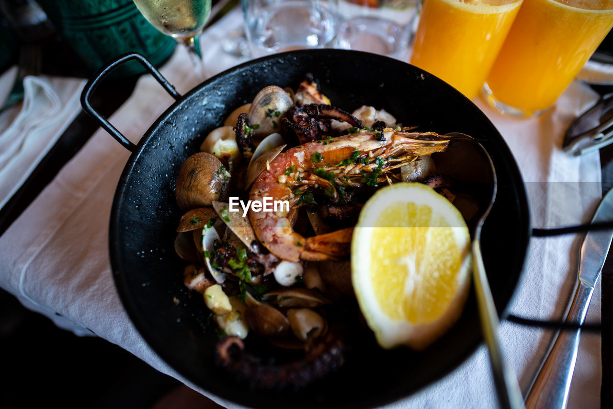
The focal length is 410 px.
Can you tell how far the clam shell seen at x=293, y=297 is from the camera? 21.8 centimetres
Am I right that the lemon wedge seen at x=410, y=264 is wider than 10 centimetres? no
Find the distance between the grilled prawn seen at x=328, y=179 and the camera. 24.1 centimetres
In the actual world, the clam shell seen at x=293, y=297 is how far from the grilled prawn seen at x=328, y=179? 7.2 centimetres
